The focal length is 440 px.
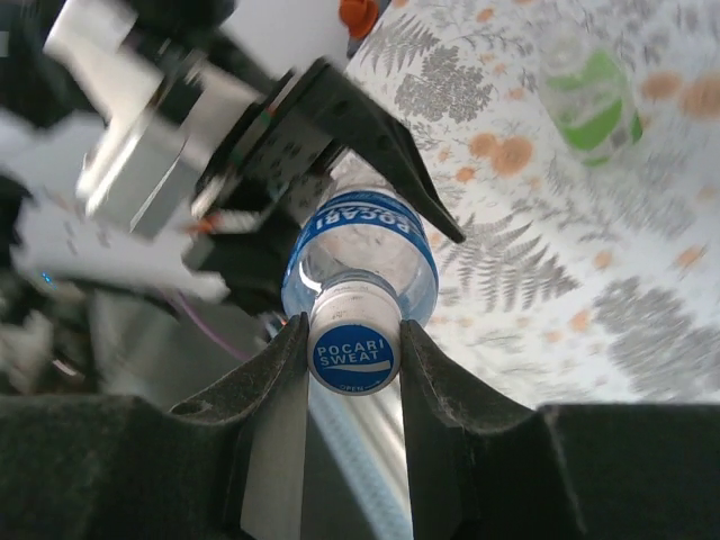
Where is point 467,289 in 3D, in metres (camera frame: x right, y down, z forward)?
(0.112, 0.023, 0.473)

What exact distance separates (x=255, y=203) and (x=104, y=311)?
104.8 centimetres

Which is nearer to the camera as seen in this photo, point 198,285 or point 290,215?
point 290,215

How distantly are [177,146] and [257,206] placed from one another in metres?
0.10

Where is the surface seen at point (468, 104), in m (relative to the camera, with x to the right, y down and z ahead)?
(0.130, -0.201, 0.540)

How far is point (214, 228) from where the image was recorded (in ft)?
0.73

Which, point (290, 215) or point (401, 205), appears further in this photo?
point (290, 215)

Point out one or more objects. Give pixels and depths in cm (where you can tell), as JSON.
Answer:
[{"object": "green-tinted clear plastic bottle", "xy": [587, 99]}, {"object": "small round plastic screw cap", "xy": [353, 351], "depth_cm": 10.9}]

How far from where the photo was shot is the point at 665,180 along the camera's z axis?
0.38 metres

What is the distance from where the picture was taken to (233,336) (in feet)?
2.35

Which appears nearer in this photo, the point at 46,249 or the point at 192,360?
the point at 46,249

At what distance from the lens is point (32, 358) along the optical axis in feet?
3.92

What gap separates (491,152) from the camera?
1.642 feet

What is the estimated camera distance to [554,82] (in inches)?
12.90

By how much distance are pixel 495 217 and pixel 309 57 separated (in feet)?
1.56

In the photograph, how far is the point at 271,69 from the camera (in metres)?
0.73

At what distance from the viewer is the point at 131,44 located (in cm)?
13.2

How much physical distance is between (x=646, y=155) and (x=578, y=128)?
0.10 metres
